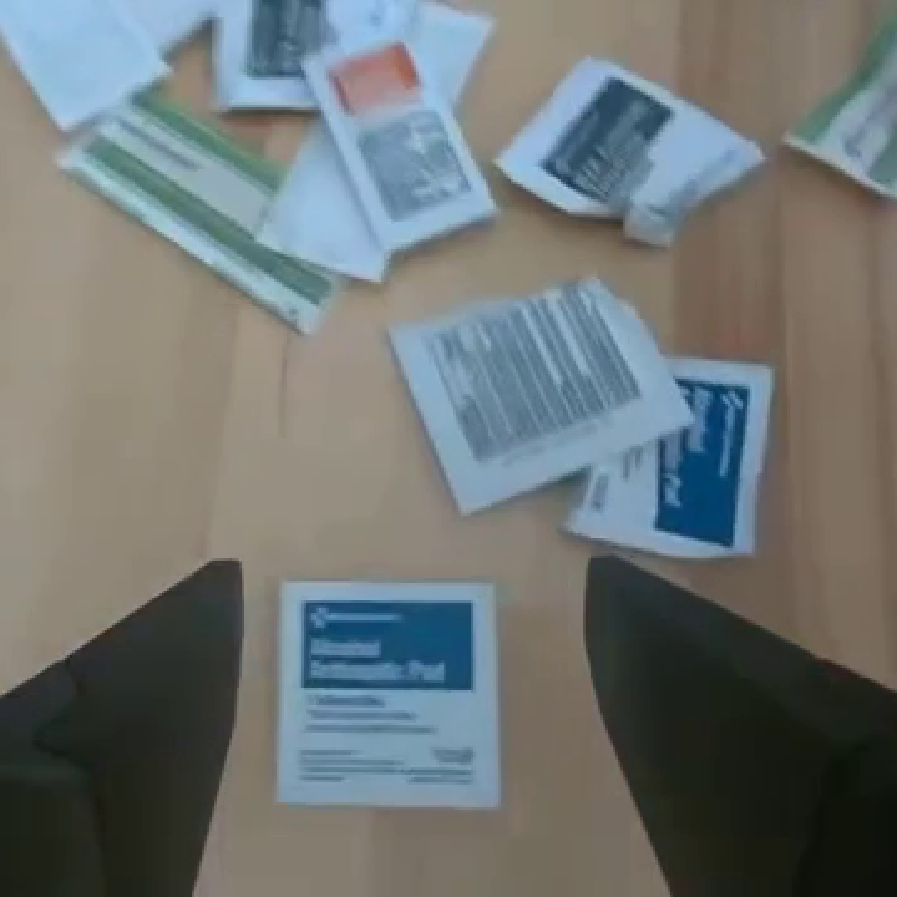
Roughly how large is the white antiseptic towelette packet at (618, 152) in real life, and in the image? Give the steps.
Real size ≈ 4.8 cm
Edge pixels: (544, 108), (702, 203)
Size in the image = √((702 - 544)² + (203 - 108)²) = 184 px
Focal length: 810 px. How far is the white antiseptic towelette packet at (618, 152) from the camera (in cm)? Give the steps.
Depth = focal length · real size / size in the image = 810 · 4.8 / 184 = 21.1 cm
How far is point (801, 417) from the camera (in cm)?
19.4
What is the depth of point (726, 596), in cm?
18.5
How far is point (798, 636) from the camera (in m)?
0.18
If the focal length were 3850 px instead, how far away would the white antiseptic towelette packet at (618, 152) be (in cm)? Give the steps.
Depth = focal length · real size / size in the image = 3850 · 4.8 / 184 = 100.4 cm
